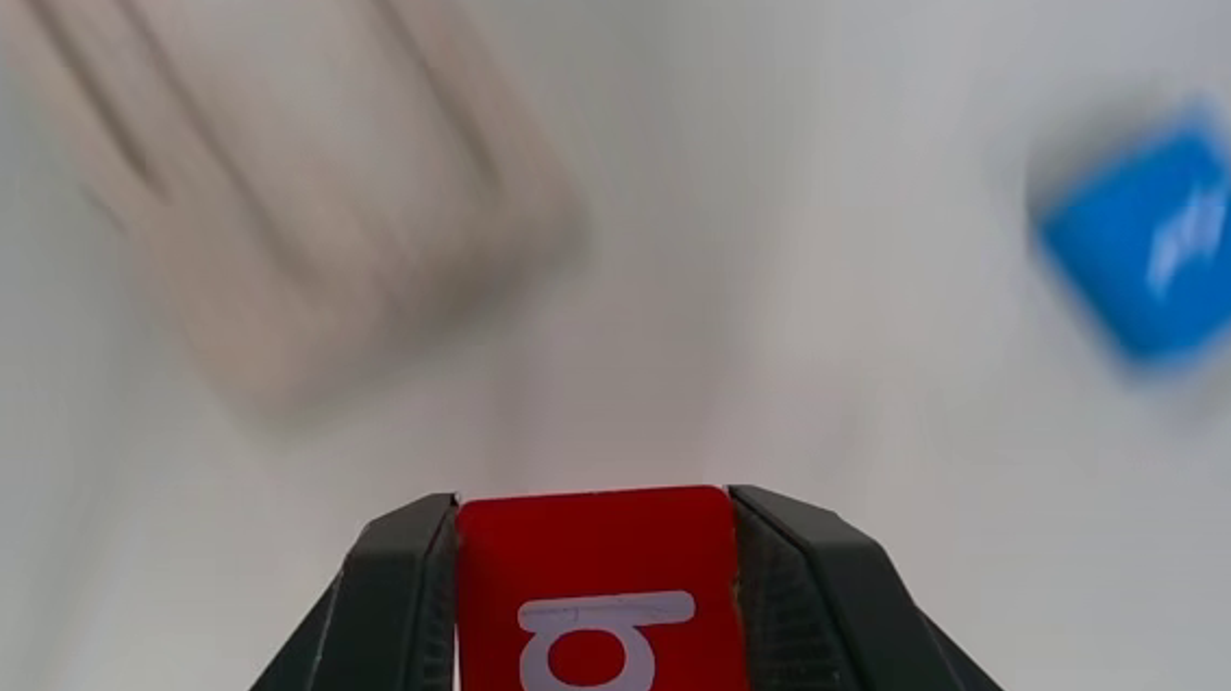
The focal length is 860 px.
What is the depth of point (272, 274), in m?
0.147
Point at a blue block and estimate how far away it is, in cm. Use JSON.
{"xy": [1155, 237], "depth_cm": 15.3}
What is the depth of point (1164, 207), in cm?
15.4
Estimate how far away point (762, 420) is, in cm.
15.7
